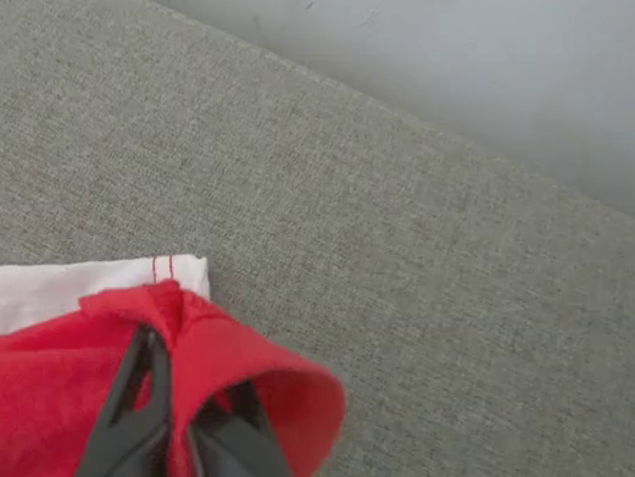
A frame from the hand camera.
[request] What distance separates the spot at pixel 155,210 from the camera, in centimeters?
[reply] 20.1 centimeters
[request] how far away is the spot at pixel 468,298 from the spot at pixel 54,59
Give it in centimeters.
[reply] 17.6 centimeters
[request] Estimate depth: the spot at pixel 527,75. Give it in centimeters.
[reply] 31.7 centimeters
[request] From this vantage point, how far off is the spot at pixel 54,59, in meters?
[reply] 0.219 meters
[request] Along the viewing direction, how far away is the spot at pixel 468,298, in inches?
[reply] 8.7 inches
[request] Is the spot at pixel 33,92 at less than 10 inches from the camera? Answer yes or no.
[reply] yes
